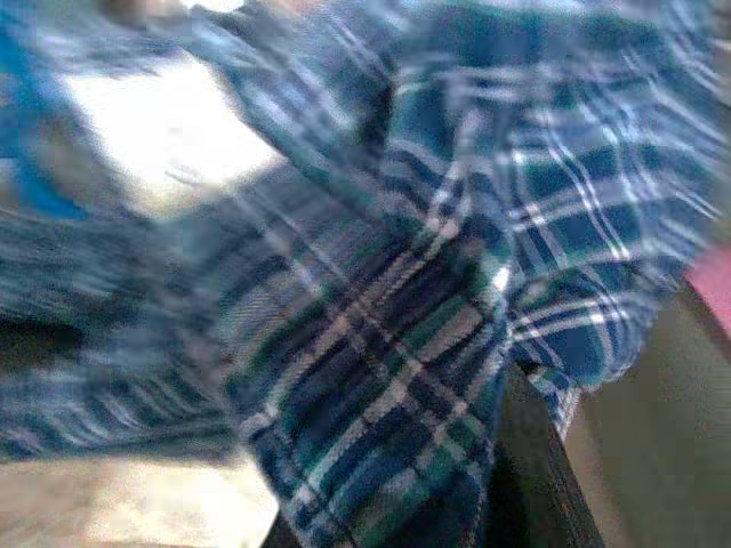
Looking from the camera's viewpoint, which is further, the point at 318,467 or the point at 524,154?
the point at 524,154

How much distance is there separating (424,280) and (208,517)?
34.81 inches

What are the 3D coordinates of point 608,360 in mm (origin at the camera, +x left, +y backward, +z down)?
(-48, -91, 18)

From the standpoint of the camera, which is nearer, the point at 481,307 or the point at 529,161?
the point at 481,307

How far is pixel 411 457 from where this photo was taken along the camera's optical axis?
2.45 inches

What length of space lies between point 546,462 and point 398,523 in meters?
0.022

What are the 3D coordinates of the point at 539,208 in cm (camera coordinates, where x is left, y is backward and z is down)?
(-3.4, -9.2, -1.2)

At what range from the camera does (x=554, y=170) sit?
0.307ft

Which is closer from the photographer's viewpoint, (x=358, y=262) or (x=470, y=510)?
(x=470, y=510)

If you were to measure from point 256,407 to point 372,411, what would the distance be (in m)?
0.017

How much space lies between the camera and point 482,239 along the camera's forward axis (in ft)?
0.240

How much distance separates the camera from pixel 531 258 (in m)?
0.090

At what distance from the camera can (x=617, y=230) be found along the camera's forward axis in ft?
0.315

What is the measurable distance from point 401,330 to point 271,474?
28 mm

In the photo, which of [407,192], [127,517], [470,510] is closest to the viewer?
[470,510]

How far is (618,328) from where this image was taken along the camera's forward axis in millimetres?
92

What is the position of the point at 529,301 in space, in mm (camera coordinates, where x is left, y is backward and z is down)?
(-32, -90, 6)

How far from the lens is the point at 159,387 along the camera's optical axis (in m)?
0.085

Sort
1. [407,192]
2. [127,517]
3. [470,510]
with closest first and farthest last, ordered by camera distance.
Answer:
[470,510] → [407,192] → [127,517]

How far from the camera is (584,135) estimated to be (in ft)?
0.320

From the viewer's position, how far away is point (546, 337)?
0.090 m

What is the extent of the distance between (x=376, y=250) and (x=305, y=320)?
0.017 m
